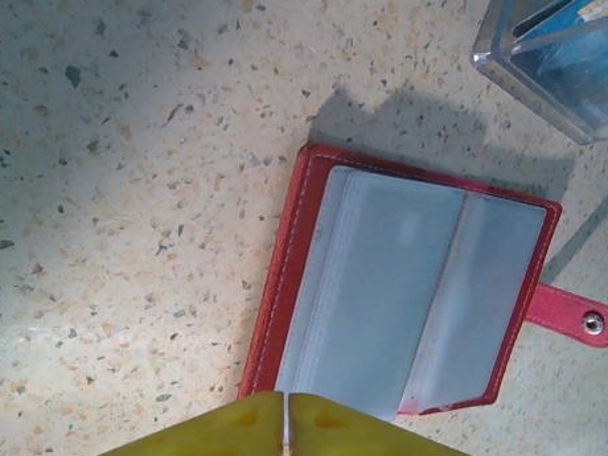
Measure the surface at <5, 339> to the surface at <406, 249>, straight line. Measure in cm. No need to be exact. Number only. 12
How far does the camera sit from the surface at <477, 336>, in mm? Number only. 233
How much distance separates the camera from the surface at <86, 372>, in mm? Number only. 131
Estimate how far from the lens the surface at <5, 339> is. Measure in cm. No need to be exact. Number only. 12
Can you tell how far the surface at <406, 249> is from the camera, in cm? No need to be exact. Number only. 18
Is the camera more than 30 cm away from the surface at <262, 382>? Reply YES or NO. NO
